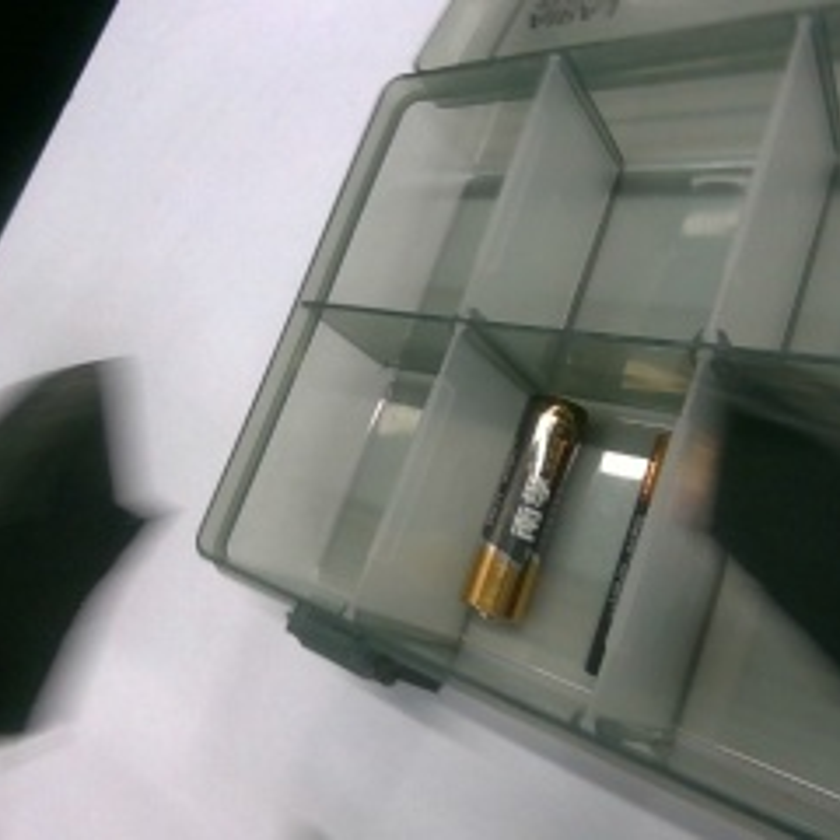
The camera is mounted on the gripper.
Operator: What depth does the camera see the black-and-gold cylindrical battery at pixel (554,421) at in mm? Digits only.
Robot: 167
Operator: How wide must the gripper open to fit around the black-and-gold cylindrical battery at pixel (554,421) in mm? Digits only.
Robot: 13
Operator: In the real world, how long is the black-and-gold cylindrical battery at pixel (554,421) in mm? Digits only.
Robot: 49
